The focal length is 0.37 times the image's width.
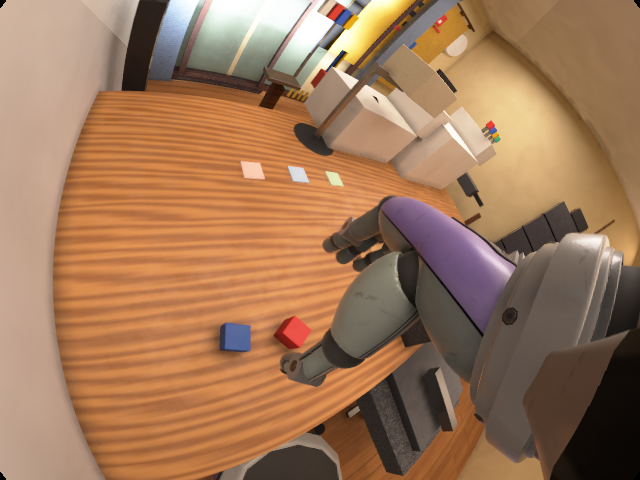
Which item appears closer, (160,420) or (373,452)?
(160,420)

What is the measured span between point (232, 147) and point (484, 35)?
399.2 cm

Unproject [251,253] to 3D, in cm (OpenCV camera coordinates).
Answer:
(-14.4, 2.8, 48.7)

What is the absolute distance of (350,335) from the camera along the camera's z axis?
0.287 ft

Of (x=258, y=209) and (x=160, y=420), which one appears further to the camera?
(x=258, y=209)

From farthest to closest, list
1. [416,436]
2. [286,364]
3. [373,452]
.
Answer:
[373,452], [416,436], [286,364]

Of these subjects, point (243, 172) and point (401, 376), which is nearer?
point (243, 172)

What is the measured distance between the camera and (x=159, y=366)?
28.4 centimetres

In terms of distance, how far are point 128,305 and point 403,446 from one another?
960 millimetres

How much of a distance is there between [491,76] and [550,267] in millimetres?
3820

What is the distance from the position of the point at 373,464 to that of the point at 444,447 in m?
0.986

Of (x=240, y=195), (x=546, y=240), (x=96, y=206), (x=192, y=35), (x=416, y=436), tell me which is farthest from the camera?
(x=546, y=240)

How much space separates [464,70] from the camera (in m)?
2.374

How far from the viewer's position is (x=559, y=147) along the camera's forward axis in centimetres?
164.4

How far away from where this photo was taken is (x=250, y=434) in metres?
0.307

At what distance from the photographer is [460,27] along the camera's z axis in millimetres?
1768

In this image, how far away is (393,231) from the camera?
0.327ft

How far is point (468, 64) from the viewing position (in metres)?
2.298

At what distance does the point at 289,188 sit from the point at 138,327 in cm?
50.1

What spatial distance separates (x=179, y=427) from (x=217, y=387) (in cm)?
10.3

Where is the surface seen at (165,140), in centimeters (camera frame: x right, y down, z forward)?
(-38.6, -24.8, 47.1)

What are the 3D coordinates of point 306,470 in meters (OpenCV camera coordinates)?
(-0.057, 0.974, 0.668)

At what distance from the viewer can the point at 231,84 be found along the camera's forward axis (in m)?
1.936
